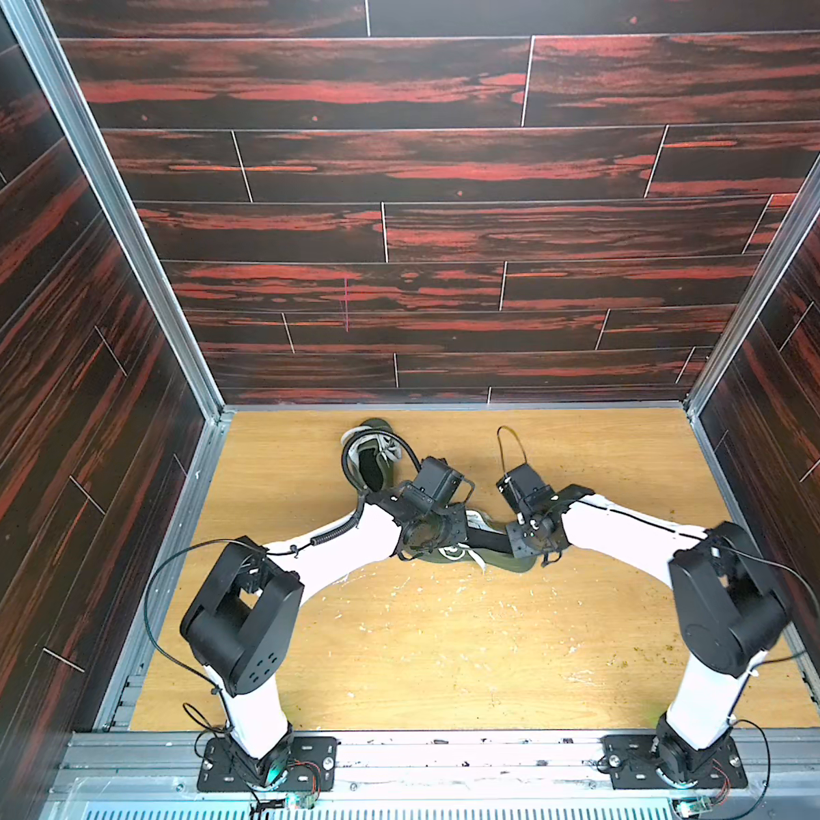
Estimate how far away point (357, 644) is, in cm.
87.1
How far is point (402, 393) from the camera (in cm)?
122.7
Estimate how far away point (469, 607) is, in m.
0.91
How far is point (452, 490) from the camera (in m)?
0.73
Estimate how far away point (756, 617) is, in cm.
49.4
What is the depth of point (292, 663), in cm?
85.5
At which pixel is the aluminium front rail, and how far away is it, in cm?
(564, 763), 76.5 cm
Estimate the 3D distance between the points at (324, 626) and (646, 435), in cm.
82.9
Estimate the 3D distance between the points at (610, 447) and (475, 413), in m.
0.33
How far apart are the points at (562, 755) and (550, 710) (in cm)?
6.3
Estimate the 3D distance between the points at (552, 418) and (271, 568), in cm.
86.5
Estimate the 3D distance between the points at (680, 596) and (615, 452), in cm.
67.8
